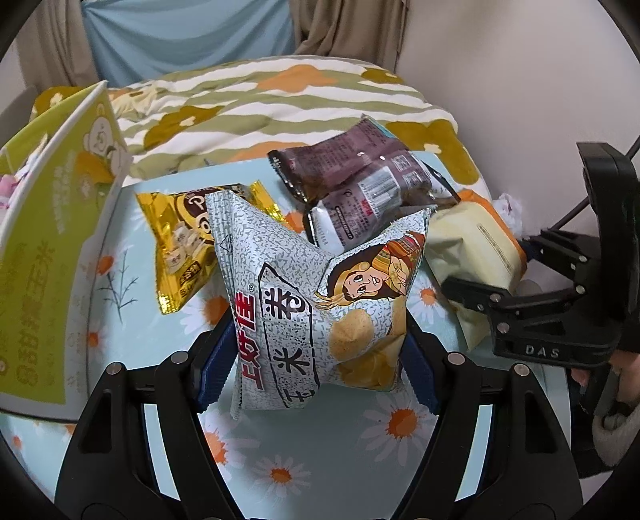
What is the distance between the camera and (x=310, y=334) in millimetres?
81

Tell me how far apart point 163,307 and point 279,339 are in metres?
0.070

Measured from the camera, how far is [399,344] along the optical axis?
0.305 feet

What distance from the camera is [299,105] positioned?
64.4 cm

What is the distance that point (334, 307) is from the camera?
0.085m

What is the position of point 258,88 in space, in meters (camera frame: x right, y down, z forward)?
(-0.207, -0.535, 0.698)

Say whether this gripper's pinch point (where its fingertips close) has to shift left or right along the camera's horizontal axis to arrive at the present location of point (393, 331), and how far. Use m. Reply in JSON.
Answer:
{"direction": "right", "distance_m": 0.028}

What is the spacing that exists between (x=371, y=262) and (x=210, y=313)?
0.124 metres

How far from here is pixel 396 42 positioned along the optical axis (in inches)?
36.49

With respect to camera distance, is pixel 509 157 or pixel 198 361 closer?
pixel 198 361

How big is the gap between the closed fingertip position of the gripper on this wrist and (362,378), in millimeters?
45

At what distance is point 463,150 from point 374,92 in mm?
376

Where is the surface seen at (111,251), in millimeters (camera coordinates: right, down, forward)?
(-201, 6, 174)

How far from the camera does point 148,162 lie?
460mm

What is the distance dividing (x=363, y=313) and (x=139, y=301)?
0.177 meters

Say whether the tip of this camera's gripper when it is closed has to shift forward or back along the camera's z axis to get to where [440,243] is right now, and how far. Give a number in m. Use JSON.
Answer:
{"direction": "forward", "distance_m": 0.023}

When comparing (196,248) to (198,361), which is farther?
(196,248)

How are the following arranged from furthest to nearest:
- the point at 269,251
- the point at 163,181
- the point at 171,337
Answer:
the point at 163,181 > the point at 171,337 > the point at 269,251

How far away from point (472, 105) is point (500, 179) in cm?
30.4

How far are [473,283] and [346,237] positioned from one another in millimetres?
93

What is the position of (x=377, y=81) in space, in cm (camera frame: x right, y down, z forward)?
(22.3, -63.6, 78.1)

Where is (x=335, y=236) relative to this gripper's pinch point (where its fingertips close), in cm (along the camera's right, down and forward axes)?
(1.1, -4.1, 3.8)

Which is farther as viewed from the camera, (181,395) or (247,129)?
(247,129)

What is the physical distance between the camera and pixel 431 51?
759 millimetres

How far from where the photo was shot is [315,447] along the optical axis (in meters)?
0.119

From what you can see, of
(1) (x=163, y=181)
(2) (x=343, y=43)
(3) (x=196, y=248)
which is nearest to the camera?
(3) (x=196, y=248)

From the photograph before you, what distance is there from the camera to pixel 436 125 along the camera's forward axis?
60.2 cm
